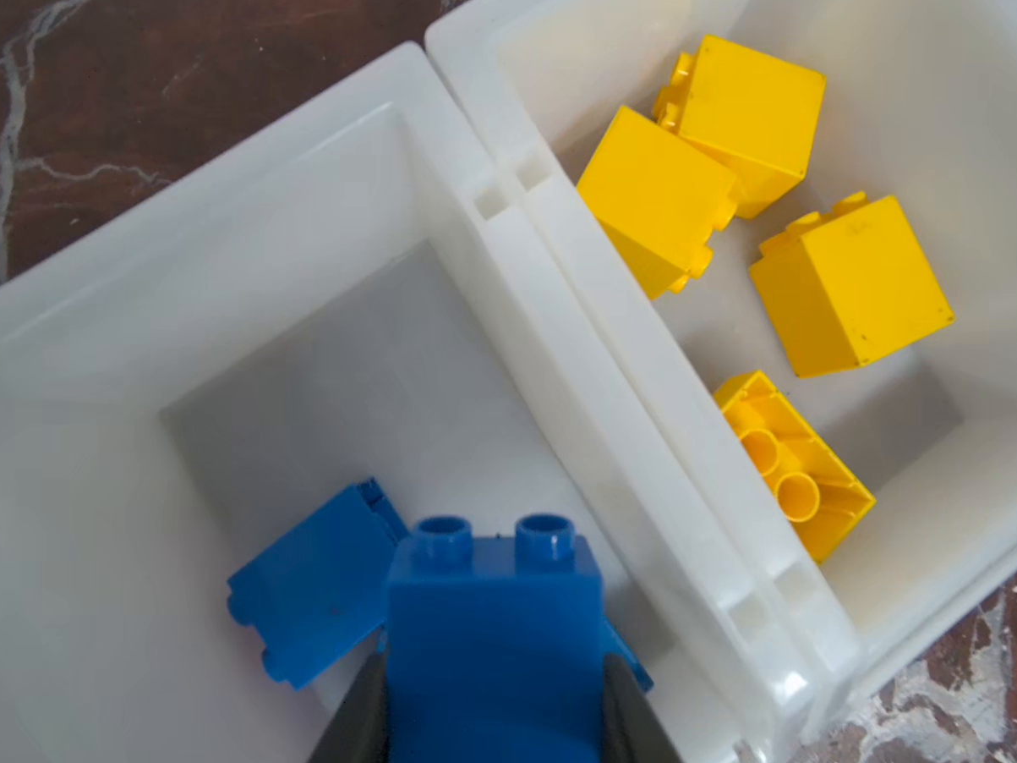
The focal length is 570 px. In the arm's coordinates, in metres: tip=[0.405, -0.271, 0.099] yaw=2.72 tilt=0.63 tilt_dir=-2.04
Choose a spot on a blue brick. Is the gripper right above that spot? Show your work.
Blue brick: pixel (494, 693)
Going straight down, the gripper lands at: (495, 691)
Error right in the image ≈ -0.002 m
Error up in the image ≈ 0.006 m
Image right, in the arm's axes = (cos(yaw), sin(yaw)) = (cos(2.72), sin(2.72)) = (-0.912, 0.409)
Image up, in the arm's axes = (-sin(yaw), cos(yaw)) = (-0.409, -0.912)
Move = error right × image right + error up × image up = -0.002 × (-0.912, 0.409) + 0.006 × (-0.409, -0.912) = (-0.001, -0.006) m
New position = tip + move = (0.405, -0.271) + (-0.001, -0.006) = (0.404, -0.277) m
Length of the move = √((-0.001)² + (-0.006)²) = 0.006 m
Lined up (within 0.02 m)? 0.006 < 0.02, so yes
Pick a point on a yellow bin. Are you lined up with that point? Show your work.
Yellow bin: pixel (1008, 120)
Going straight down, the gripper lands at: (495, 691)
Error right in the image ≈ 0.120 m
Error up in the image ≈ 0.107 m
Image right, in the arm's axes = (cos(yaw), sin(yaw)) = (cos(2.72), sin(2.72)) = (-0.912, 0.409)
Image up, in the arm's axes = (-sin(yaw), cos(yaw)) = (-0.409, -0.912)
Move = error right × image right + error up × image up = 0.120 × (-0.912, 0.409) + 0.107 × (-0.409, -0.912) = (-0.153, -0.049) m
New position = tip + move = (0.405, -0.271) + (-0.153, -0.049) = (0.252, -0.320) m
Length of the move = √((-0.153)² + (-0.049)²) = 0.161 m
Lined up (within 0.02 m)? 0.161 ≥ 0.02, so no
